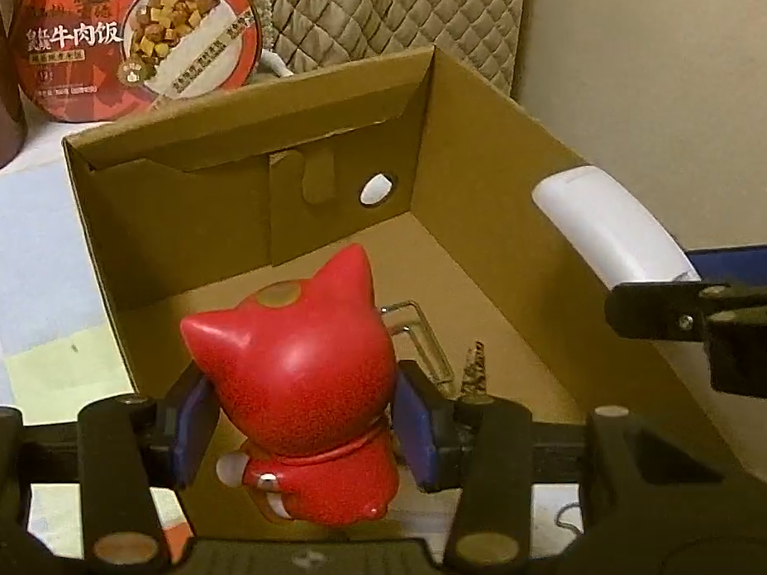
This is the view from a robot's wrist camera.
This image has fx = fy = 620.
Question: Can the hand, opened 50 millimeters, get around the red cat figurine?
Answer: yes

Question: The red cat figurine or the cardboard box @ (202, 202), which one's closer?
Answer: the red cat figurine

